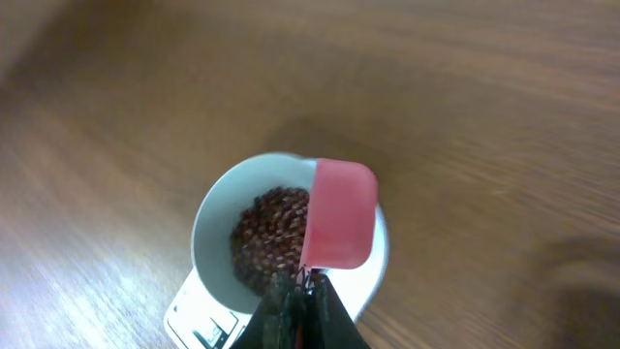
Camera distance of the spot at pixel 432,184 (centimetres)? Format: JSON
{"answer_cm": 28.3}
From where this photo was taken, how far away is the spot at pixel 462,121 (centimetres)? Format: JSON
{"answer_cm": 29.6}
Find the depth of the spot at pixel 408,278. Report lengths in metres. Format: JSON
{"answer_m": 0.261}
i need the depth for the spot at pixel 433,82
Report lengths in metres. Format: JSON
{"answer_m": 0.322}
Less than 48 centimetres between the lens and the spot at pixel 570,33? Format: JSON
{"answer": true}
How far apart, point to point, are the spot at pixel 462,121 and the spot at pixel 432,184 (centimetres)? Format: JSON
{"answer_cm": 6.9}
